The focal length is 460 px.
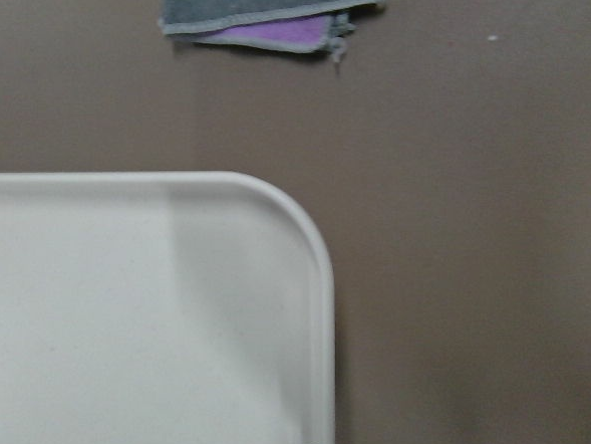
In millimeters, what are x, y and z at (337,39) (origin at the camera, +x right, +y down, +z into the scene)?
(24, -103, 262)

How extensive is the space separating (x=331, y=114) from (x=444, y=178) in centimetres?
7.4

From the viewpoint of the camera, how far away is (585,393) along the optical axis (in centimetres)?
24.3

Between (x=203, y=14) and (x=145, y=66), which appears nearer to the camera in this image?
(x=203, y=14)

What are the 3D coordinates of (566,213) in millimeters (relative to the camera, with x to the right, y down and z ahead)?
(137, -4, 237)

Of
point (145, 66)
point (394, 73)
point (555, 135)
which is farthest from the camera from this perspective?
point (145, 66)

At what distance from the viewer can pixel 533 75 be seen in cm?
23.5

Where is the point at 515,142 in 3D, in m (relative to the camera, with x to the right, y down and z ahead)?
(0.113, -0.041, 0.241)

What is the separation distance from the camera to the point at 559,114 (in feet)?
0.76

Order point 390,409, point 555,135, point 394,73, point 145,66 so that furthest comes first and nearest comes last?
point 145,66 > point 390,409 > point 394,73 > point 555,135

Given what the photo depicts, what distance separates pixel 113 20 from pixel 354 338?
0.26 metres

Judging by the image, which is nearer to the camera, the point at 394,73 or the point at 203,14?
the point at 394,73

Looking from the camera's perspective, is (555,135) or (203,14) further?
(203,14)

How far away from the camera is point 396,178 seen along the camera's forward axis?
26.3cm

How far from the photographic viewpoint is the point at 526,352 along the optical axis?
9.85 inches

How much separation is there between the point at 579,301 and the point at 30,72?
0.39 m

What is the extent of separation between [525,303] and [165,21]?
26.7cm

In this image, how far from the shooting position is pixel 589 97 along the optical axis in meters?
0.23

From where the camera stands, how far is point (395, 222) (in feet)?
0.87

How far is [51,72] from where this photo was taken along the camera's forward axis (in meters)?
0.34

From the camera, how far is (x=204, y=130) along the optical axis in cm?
30.1

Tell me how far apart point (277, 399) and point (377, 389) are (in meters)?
0.08

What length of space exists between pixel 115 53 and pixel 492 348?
0.30 metres
